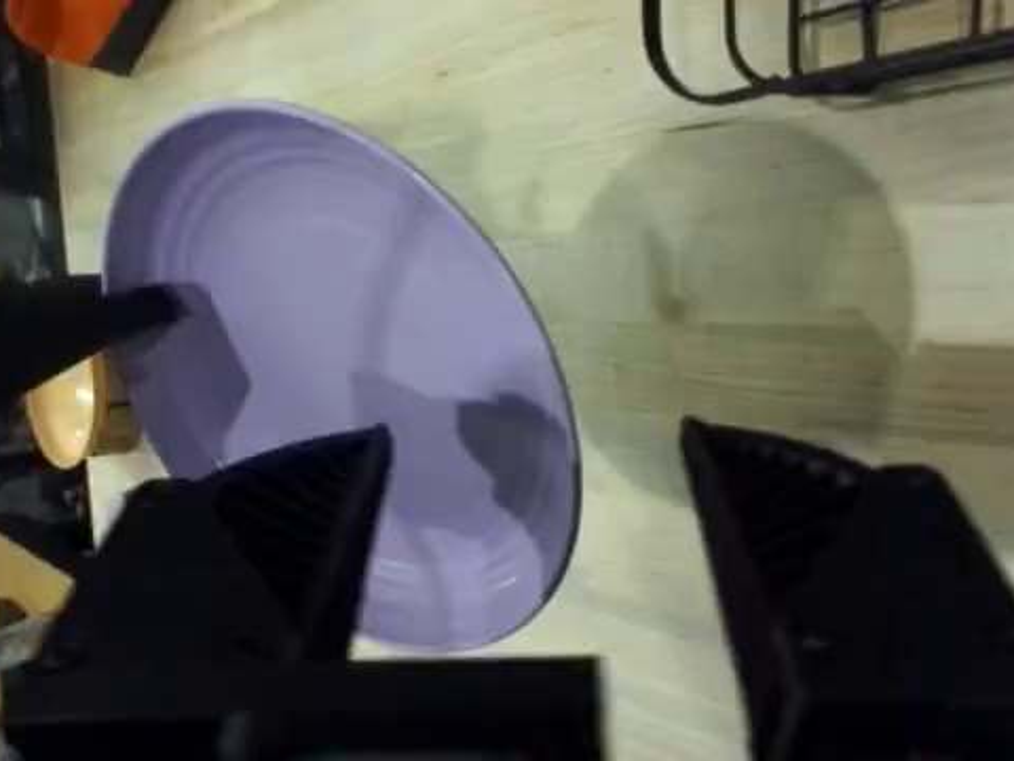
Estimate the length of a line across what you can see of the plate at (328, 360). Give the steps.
Physical size ≈ 16.8 cm
Edge pixels: (123, 175), (570, 557)
Apparent size = √((570 - 123)² + (557 - 175)²) = 588 px
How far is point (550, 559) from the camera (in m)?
0.20
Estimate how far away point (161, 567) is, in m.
0.13
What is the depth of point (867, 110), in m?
0.31
